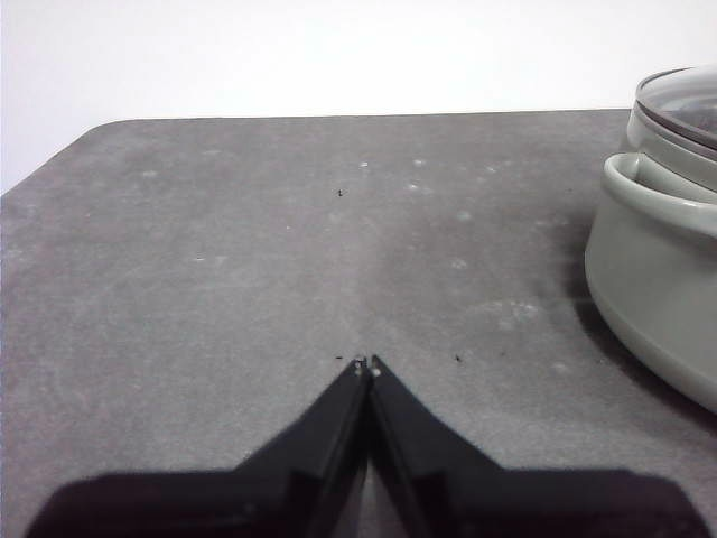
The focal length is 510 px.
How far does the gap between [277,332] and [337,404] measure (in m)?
0.23

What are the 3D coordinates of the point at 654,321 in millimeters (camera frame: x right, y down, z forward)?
(147, 26, 261)

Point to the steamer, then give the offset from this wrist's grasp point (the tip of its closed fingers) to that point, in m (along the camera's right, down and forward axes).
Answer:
(661, 303), offset (0.146, -0.010, 0.121)

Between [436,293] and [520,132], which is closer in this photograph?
[436,293]

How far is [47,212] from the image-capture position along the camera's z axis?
477 mm

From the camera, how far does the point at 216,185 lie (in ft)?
1.74

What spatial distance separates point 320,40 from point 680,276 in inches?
23.47

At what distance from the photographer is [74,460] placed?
0.25m

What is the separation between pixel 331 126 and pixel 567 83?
357 mm

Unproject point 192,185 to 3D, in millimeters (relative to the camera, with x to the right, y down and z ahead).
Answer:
(-182, -88, 532)

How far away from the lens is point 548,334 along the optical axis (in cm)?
32.6

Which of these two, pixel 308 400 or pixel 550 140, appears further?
pixel 550 140

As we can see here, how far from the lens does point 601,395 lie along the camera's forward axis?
281 mm

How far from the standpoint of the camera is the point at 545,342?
31.9 cm

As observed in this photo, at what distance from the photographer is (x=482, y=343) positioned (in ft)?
1.05

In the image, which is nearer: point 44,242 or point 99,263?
point 99,263

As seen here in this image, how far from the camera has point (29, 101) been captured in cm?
70.2

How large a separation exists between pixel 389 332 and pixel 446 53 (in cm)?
53.1
